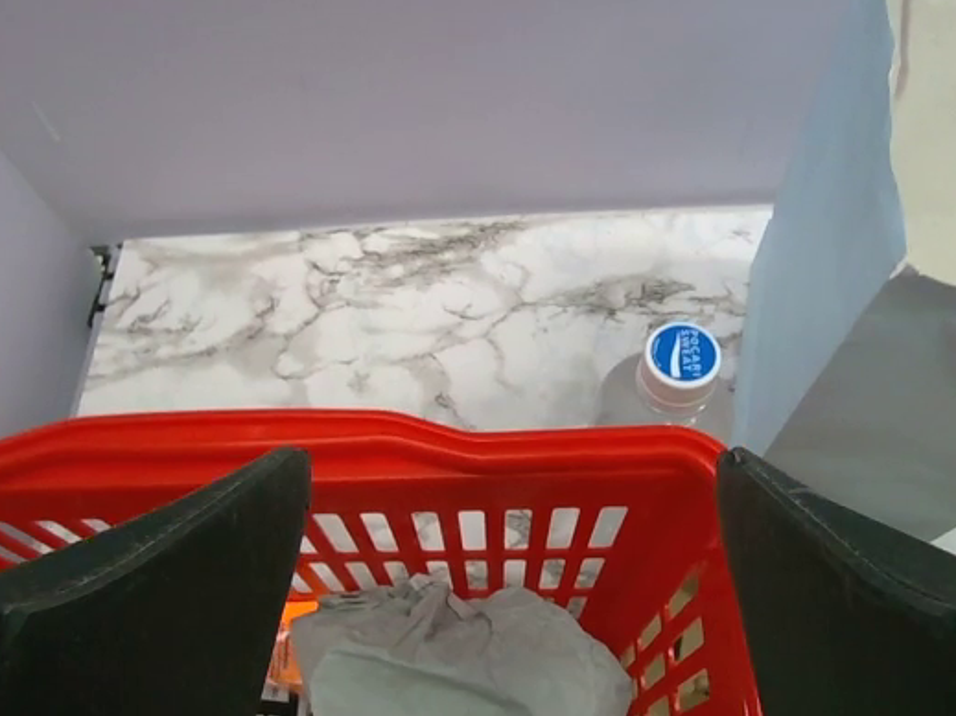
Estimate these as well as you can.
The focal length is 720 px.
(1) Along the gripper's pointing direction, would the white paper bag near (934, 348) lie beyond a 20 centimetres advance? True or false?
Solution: false
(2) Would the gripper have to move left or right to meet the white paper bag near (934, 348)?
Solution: right
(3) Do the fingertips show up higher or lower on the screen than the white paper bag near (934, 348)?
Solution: lower
